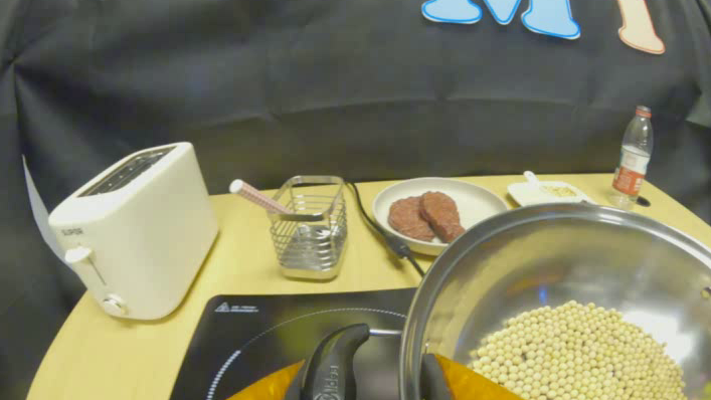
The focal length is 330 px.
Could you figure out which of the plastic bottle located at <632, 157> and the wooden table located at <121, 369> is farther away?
plastic bottle

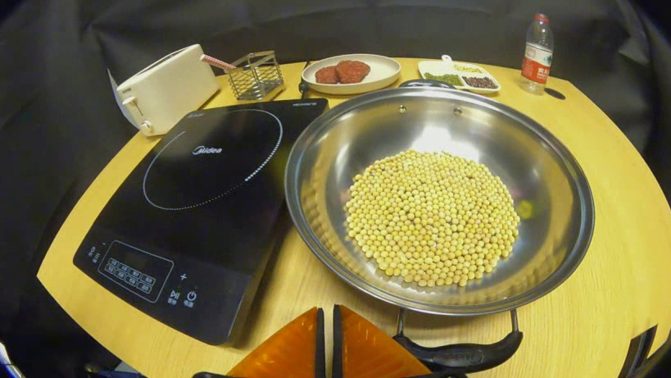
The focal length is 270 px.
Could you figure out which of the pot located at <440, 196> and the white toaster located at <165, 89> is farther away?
white toaster

